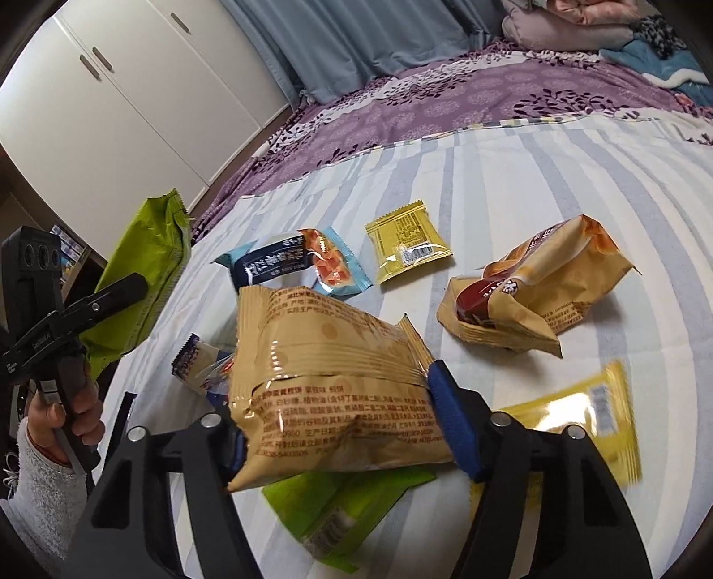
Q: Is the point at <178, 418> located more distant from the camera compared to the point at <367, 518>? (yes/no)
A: Yes.
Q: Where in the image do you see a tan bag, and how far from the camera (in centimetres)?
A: <330, 379>, 7cm
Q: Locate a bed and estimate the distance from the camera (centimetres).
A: <536, 187>, 18cm
